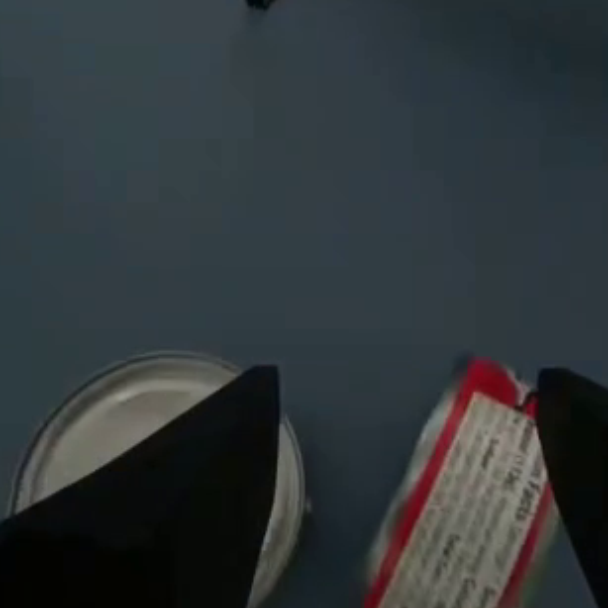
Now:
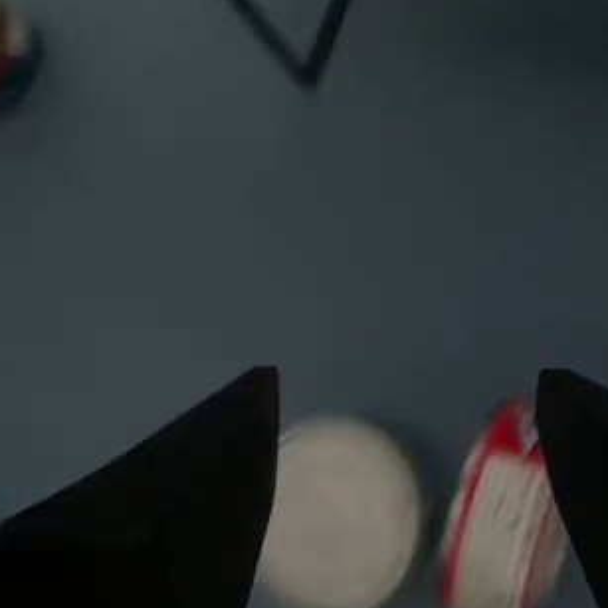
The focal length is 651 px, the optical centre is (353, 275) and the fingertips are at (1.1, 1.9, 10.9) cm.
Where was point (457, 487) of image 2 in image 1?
[413, 453]
